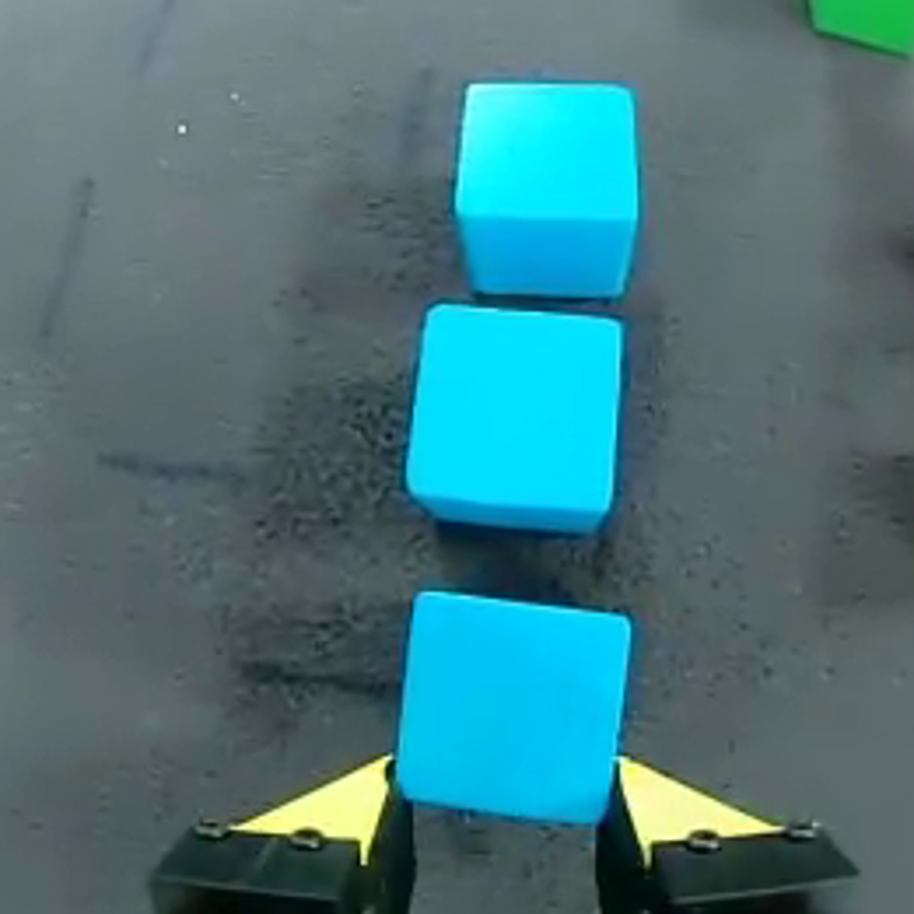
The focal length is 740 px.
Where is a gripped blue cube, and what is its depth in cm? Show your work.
Location: (513, 702)
Edge pixels: (405, 696), (620, 723)
Apparent size = √((620 − 405)² + (723 − 696)²) = 217 px
True size ≈ 2.9 cm
Distance from the camera = focal length × true size ÷ apparent size = 740 × 2.9 ÷ 217 = 9.9 cm
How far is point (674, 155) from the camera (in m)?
0.148
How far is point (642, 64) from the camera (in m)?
0.153
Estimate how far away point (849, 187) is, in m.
0.145
